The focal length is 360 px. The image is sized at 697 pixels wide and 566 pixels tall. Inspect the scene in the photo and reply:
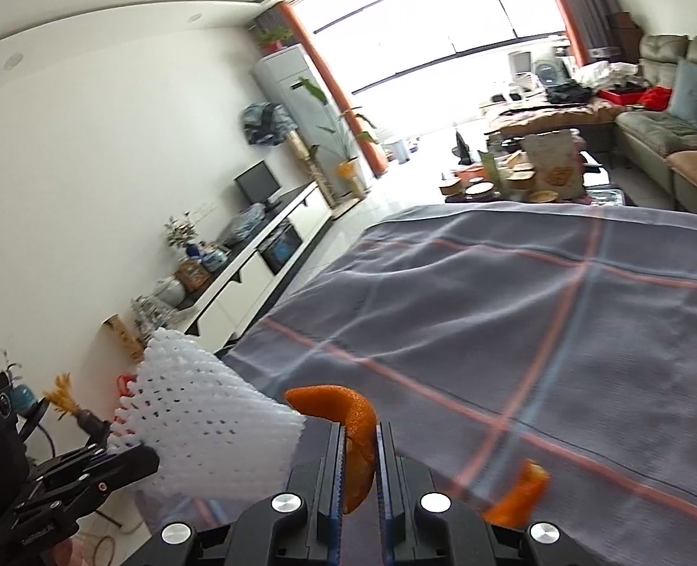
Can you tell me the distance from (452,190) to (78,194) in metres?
1.943

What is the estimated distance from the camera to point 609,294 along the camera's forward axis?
0.192 meters

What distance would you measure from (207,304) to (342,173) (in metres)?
1.950

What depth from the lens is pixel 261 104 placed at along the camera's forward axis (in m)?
2.902

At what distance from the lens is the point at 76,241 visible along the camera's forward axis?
154.8 cm

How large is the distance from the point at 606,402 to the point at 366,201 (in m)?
3.142

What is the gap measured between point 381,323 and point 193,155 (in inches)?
101.91

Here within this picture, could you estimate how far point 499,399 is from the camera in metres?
0.176

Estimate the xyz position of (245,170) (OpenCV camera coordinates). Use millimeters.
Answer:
(-842, -951, 2781)

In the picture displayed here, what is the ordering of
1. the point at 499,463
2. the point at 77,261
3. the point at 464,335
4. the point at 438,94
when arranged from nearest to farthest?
the point at 499,463 → the point at 464,335 → the point at 77,261 → the point at 438,94

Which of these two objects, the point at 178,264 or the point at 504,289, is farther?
the point at 178,264

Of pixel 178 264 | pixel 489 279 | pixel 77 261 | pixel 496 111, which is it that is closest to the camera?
pixel 489 279

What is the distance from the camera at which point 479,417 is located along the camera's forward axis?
0.566 feet

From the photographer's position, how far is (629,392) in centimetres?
13.6

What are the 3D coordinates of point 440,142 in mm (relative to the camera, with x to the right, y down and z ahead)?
(1047, -1675, 3873)

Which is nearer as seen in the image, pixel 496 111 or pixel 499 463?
pixel 499 463

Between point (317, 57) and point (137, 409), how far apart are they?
381.3 centimetres

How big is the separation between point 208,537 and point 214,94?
10.807 ft

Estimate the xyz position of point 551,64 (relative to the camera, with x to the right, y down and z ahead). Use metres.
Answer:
(2.070, -2.440, 2.826)

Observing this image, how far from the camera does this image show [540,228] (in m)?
0.280

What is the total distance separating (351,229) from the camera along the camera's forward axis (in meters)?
2.761

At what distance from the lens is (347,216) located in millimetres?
3069
